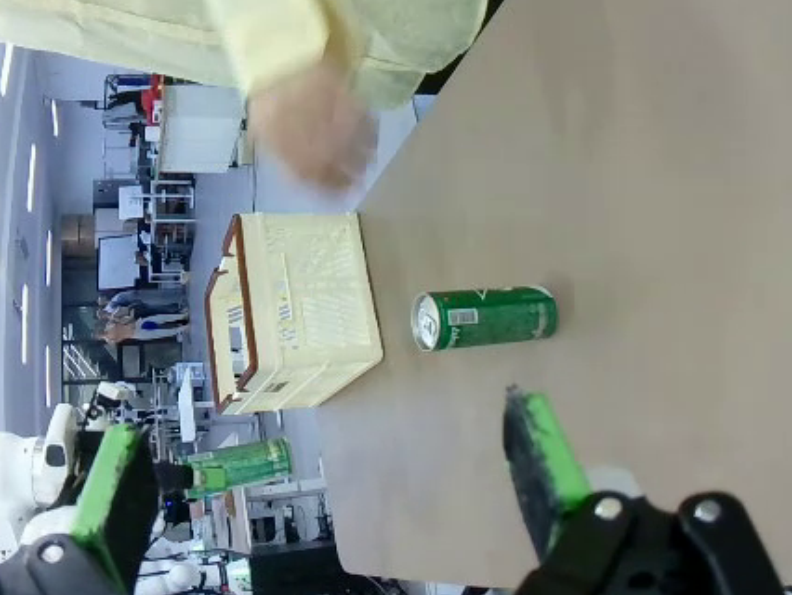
Width of the green can at (482, 317) greater than 2 cm? True or false?
=> True
Of the basket and the green can at (482, 317), which has the smaller depth?
=> The green can
Straight-line distance, the basket at (289, 302) to the green can at (482, 317)?
=> 45.7 cm
